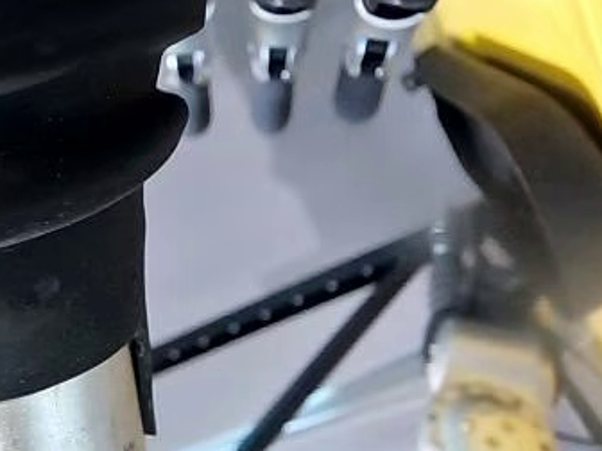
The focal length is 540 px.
the point at (56, 237) camera depth: 7 centimeters
the point at (400, 22) distance from lens: 15 centimeters
range to the point at (8, 276): 6 centimeters
the point at (9, 342)-the point at (140, 396) closer to camera: the point at (9, 342)
